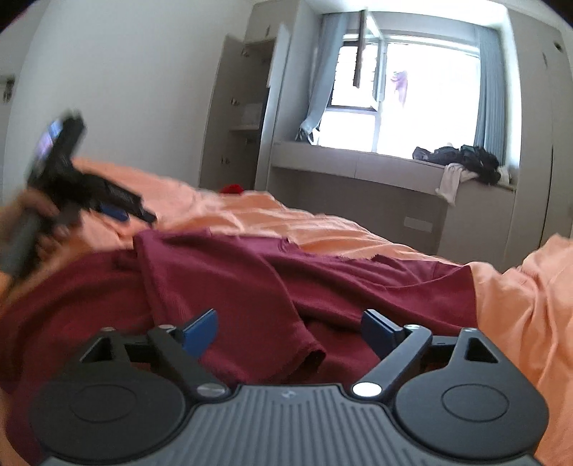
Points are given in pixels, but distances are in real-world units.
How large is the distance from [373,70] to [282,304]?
8.785ft

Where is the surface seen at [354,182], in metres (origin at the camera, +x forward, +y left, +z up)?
(2.240, -0.558, 0.569)

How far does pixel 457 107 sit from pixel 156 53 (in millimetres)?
2629

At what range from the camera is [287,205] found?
2372mm

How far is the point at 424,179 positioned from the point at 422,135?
0.931m

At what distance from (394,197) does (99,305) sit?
7.421 ft

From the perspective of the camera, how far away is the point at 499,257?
1365 millimetres

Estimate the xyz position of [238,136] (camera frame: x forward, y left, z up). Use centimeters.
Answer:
(231.2, 48.4, 104.4)

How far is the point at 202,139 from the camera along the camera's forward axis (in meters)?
2.005

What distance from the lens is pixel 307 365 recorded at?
5.73 inches

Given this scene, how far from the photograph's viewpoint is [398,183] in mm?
1646

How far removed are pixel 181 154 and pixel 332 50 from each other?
1696mm

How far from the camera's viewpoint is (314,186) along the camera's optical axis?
94.99 inches

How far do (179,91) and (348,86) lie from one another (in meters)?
1.613

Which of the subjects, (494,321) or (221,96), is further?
(221,96)

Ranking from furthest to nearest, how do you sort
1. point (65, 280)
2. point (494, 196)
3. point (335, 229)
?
point (494, 196) → point (335, 229) → point (65, 280)

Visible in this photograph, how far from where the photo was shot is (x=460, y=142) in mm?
1949

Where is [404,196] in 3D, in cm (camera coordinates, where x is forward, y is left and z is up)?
(207.5, -96.3, 43.4)

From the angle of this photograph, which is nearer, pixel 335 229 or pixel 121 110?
pixel 335 229

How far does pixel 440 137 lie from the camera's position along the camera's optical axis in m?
2.053

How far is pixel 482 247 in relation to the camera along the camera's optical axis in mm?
1416

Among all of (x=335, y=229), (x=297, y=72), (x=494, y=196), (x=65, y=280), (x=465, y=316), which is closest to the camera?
(x=65, y=280)

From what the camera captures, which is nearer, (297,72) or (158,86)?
(158,86)
